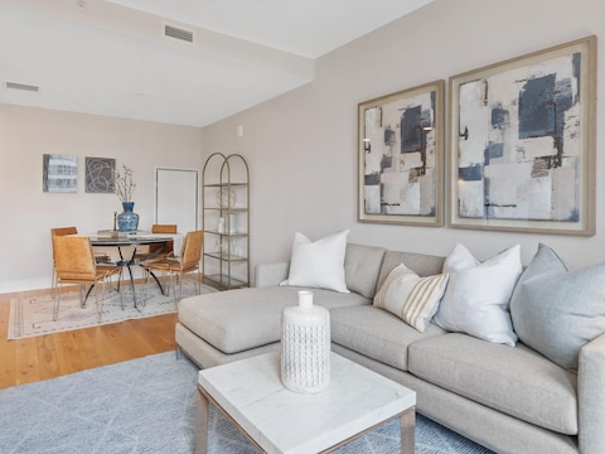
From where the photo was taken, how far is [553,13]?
2.27 meters

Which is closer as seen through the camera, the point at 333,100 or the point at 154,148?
the point at 333,100

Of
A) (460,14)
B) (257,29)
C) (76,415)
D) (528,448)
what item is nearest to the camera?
(528,448)

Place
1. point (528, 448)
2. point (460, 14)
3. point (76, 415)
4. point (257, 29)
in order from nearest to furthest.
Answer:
point (528, 448) → point (76, 415) → point (460, 14) → point (257, 29)

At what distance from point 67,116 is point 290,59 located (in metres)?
3.46

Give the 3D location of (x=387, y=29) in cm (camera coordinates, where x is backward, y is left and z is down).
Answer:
(-317, -70, -165)

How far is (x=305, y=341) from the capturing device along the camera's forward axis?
1542 mm

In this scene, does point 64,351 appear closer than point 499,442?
No

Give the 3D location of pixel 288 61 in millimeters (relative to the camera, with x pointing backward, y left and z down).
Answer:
(-3684, 150, -1634)

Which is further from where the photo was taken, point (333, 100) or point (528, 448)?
point (333, 100)

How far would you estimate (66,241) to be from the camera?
12.3ft

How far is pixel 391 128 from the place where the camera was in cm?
316

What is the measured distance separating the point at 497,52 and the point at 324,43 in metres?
1.57

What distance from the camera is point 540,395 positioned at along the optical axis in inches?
63.1

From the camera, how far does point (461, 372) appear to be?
1834mm

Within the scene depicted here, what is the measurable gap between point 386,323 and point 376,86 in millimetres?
2035

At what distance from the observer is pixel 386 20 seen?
312 cm

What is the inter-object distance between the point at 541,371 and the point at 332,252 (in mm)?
1740

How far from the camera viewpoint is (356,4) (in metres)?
2.84

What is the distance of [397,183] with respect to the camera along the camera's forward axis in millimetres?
3143

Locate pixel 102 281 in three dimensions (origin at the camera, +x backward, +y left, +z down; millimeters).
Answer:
(-5318, 2871, 782)

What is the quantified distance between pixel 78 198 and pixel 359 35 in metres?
4.38

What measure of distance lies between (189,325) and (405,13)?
2.88 m
